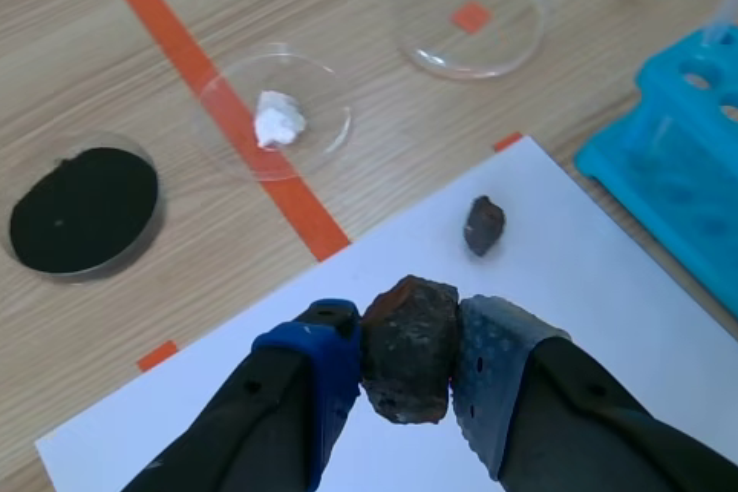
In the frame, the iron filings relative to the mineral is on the left.
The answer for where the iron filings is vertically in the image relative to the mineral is up.
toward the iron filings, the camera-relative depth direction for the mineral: farther
